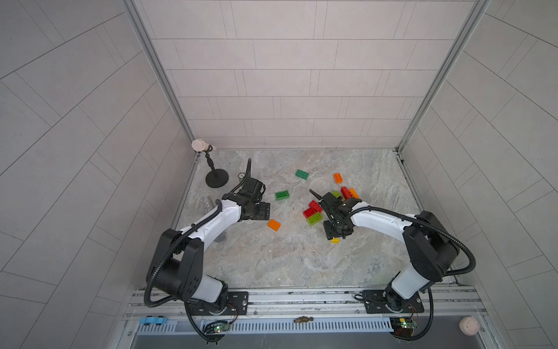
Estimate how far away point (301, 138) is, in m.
1.194
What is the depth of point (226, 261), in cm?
82.7
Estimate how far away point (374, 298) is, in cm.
73.8
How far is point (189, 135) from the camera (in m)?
1.136
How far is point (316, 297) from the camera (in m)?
0.752
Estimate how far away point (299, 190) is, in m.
1.041
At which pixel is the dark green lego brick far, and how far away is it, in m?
(300, 173), 1.082 m
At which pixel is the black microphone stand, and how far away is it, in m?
(215, 178), 1.057 m
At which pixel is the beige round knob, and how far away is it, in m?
(468, 325), 0.673 m
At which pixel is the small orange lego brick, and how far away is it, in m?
(338, 179), 1.058 m
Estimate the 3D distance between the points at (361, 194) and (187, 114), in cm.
94.2
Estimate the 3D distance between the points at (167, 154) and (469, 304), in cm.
130.8
